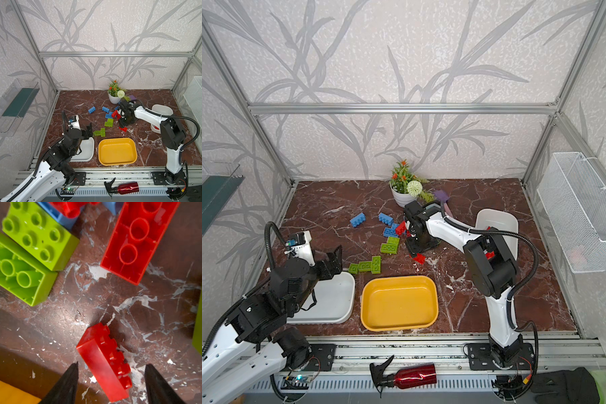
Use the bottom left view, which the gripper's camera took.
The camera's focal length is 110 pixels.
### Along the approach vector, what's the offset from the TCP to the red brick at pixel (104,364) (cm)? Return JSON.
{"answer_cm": 0.5}

